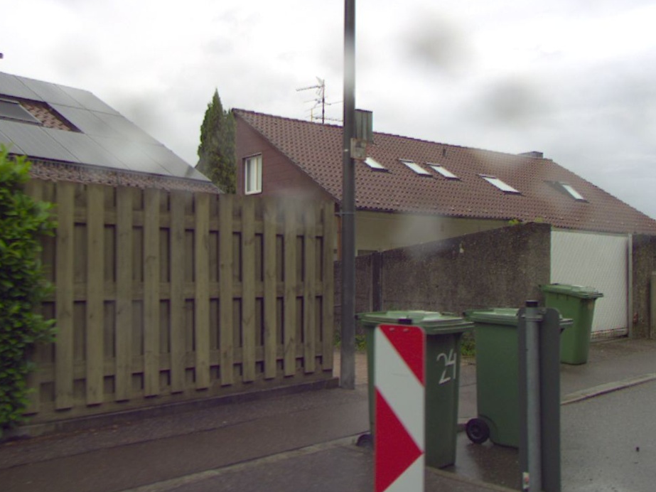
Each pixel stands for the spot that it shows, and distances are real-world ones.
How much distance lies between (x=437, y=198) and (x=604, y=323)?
11.1m

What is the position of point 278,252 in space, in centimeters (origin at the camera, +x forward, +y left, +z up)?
(695, 50, -6)

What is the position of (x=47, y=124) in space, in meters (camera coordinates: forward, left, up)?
(13.91, 5.78, 2.43)

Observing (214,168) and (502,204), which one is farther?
(502,204)

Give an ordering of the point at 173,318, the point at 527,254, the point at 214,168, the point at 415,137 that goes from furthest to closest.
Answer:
the point at 415,137 > the point at 214,168 > the point at 527,254 > the point at 173,318

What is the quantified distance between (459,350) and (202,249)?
2.38 m

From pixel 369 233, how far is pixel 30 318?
1925 centimetres

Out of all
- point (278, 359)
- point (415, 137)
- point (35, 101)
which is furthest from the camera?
point (415, 137)

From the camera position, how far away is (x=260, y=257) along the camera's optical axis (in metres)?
6.76

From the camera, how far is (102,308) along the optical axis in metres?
5.47

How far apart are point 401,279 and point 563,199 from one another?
61.0ft

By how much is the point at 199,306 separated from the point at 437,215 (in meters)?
17.8

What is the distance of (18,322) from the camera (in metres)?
4.79

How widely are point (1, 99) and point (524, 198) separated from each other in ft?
64.6

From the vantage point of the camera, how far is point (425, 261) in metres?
12.4

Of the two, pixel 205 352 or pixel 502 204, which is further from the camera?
pixel 502 204

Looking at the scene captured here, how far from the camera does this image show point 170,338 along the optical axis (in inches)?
234

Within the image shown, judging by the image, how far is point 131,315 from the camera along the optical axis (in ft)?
18.7

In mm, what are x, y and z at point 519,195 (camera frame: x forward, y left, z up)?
(27667, -6978, 1795)

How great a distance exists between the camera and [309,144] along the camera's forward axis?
78.4 feet

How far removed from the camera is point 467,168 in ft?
93.8

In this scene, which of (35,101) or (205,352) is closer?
(205,352)

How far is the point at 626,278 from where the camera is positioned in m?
13.8
